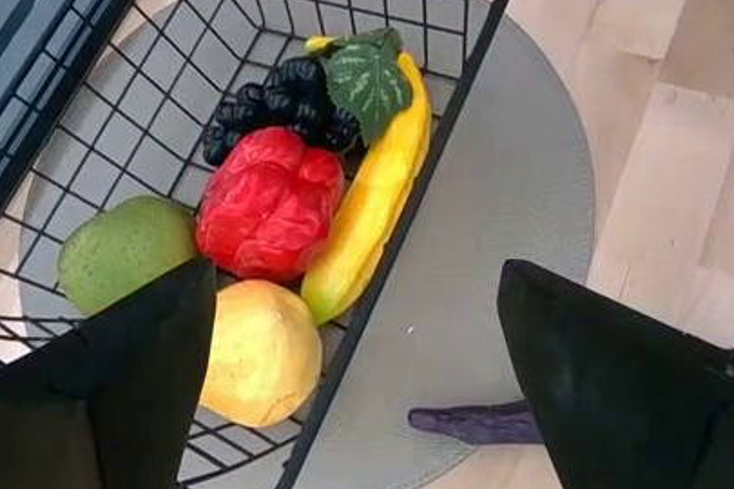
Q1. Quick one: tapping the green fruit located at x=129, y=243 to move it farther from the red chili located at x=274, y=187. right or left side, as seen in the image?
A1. right

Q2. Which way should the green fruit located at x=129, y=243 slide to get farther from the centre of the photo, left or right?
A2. left

